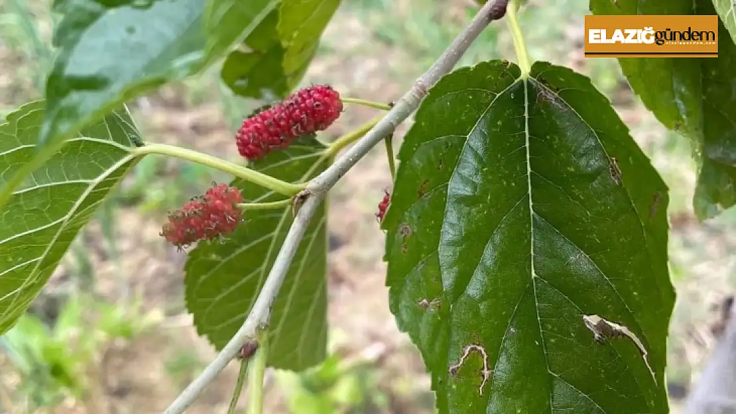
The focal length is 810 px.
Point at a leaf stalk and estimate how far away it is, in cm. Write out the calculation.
Pixel: (221, 167)
Endpoints: (132, 149), (303, 187)
Span in pixels = √((303 − 132)² + (187 − 149)²) = 175 px
Actual span ≈ 3.3 cm
Distance = focal length × actual span ÷ span in pixels = 810 × 3.3 ÷ 175 = 15.3 cm
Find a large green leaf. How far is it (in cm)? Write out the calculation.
Pixel: (253, 262)
Endpoints: (268, 364), (291, 146)
Span in pixels = √((291 − 268)² + (364 − 146)²) = 219 px
Actual span ≈ 5.5 cm
Distance = focal length × actual span ÷ span in pixels = 810 × 5.5 ÷ 219 = 20.3 cm
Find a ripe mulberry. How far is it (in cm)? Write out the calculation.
Pixel: (288, 120)
Endpoints: (238, 147), (339, 95)
Span in pixels = √((339 − 238)² + (147 − 95)²) = 114 px
Actual span ≈ 2.5 cm
Distance = focal length × actual span ÷ span in pixels = 810 × 2.5 ÷ 114 = 17.8 cm
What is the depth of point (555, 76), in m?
0.157
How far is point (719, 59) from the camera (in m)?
0.178
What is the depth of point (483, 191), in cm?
15.1
